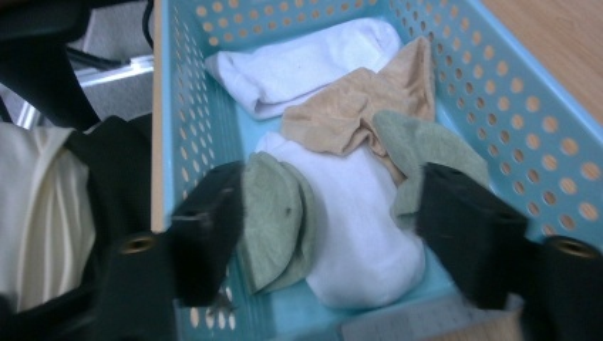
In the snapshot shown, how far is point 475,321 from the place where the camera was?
0.372 ft

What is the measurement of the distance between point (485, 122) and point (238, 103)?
19.5 cm

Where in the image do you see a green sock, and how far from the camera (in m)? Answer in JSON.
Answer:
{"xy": [275, 213], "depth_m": 0.190}

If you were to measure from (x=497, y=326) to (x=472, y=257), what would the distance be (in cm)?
14.6

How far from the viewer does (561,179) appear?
16.5 cm

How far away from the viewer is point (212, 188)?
85 millimetres

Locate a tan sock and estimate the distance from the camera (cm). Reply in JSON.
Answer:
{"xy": [356, 107], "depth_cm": 24.8}

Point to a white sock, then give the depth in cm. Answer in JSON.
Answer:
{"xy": [356, 213], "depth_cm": 19.9}

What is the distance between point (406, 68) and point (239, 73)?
0.478 feet

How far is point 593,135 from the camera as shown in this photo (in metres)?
0.14

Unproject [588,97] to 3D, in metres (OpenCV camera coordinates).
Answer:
(0.235, -0.060, 0.252)

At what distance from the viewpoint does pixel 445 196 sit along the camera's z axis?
0.285 ft

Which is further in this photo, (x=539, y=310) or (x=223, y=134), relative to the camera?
(x=223, y=134)

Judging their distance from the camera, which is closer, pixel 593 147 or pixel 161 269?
pixel 161 269

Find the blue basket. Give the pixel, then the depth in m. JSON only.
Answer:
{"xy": [498, 100], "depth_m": 0.196}

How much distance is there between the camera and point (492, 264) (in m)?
0.07

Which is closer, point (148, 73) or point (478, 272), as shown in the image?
point (478, 272)

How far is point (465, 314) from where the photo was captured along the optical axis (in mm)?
114

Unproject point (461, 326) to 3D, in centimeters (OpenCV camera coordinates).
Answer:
(5.9, 5.7, 11.3)

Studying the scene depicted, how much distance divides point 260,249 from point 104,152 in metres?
0.21

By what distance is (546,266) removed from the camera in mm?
62
